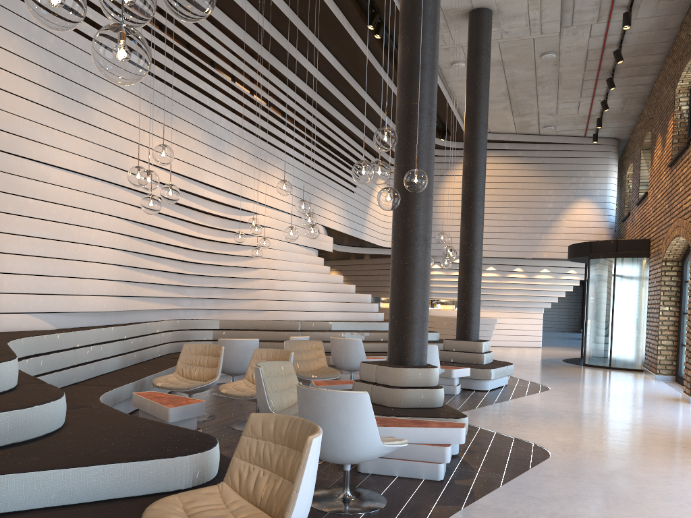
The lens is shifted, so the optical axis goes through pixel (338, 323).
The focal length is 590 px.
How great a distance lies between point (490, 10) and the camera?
949cm

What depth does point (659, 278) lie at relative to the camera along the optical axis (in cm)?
1110

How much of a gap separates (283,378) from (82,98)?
3.70 metres

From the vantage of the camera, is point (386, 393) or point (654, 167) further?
point (654, 167)

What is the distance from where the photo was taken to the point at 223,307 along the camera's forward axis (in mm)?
10015

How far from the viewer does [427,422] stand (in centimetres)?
463

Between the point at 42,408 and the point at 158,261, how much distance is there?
17.2 ft

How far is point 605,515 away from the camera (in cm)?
371

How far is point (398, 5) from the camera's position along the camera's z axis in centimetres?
943

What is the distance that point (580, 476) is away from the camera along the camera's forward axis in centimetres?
455

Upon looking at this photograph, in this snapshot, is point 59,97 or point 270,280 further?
point 270,280

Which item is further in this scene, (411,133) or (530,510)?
(411,133)

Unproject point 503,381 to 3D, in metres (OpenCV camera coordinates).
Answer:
(2.64, 0.93, 9.50)

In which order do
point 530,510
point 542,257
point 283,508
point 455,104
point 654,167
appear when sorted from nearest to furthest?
1. point 283,508
2. point 530,510
3. point 654,167
4. point 455,104
5. point 542,257

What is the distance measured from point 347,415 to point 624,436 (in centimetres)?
388

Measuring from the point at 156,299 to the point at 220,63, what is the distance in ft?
11.8

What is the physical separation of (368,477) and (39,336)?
3.09 metres

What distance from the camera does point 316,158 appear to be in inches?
480

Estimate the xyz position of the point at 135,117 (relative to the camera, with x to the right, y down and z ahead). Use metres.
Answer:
(-2.36, -2.40, 6.93)

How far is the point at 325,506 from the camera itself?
369 cm

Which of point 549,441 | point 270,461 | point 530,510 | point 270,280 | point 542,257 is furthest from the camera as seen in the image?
point 542,257

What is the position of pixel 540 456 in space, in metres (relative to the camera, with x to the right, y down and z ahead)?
(1.75, 1.15, 5.16)

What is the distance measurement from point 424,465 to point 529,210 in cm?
1436
